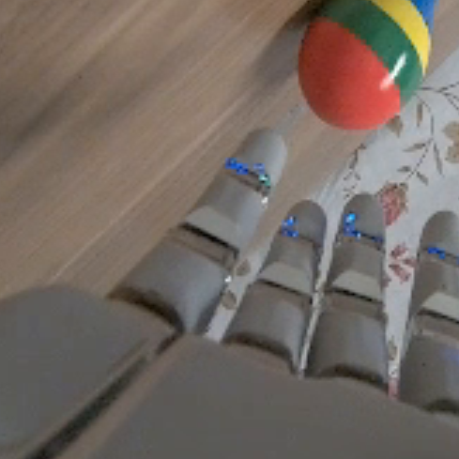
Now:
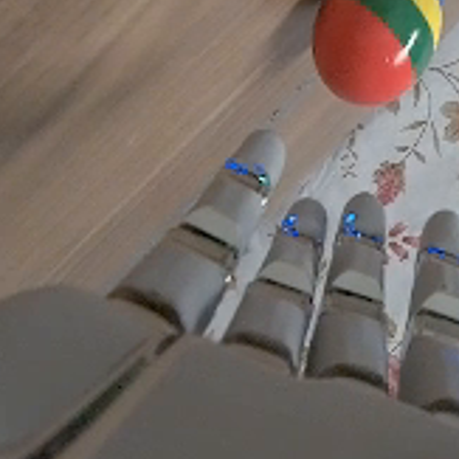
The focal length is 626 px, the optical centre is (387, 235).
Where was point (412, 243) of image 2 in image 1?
[413, 260]
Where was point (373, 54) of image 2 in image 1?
[359, 80]
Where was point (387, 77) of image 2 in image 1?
[374, 102]
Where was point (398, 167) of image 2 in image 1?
[400, 188]
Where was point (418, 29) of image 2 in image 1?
[404, 54]
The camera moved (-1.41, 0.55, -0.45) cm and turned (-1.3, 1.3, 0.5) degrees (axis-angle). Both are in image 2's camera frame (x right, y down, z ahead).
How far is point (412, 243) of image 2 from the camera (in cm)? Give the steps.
In image 1: (413, 260)
Lens distortion: small
Without the rotation = (413, 260) rotated by (1.3, -1.3, -0.5) degrees = (399, 246)
Parallax in x = 399 − 412 = -13 px
Pixels from centre = 399 − 387 = 12 px
Depth = (focal length × move right − pixels from centre × move ahead) ÷ parallax = (626 × (-1.41) − 12 × (-0.45)) ÷ (-13) = (-882.66 − (-5.4)) ÷ (-13) = -877.26 ÷ (-13) = 67.5 cm
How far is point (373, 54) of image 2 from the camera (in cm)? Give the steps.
In image 1: (359, 80)
Lens distortion: small, but non-square pixels can throw off triangulation
Estimated depth ≈ 28.2 cm
